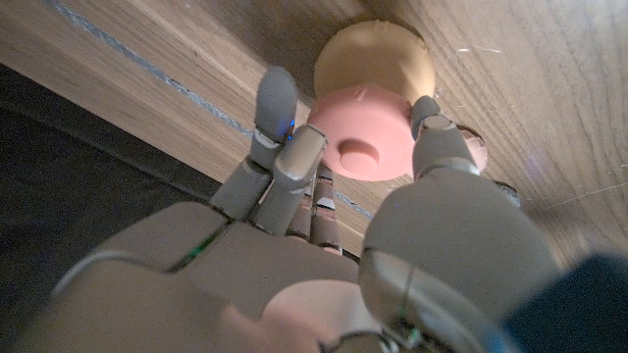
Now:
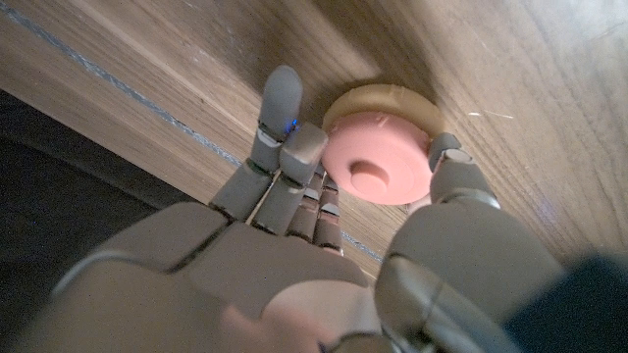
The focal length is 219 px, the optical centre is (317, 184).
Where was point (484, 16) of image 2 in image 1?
out of view
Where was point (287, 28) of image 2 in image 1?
out of view
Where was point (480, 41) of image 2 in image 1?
out of view
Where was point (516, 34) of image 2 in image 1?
out of view
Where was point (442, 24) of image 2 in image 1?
out of view
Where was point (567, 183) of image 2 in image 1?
[550, 122]
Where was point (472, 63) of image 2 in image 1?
out of view
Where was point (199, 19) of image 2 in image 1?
out of view
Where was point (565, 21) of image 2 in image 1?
out of view
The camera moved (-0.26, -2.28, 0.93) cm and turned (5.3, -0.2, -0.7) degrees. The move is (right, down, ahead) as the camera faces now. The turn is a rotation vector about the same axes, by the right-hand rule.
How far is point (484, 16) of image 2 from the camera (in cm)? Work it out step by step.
In image 1: out of view, so can't triangulate
Depth by eye: about 9.4 cm
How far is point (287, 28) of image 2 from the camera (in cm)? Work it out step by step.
In image 1: out of view, so can't triangulate
Depth by eye: about 12.4 cm
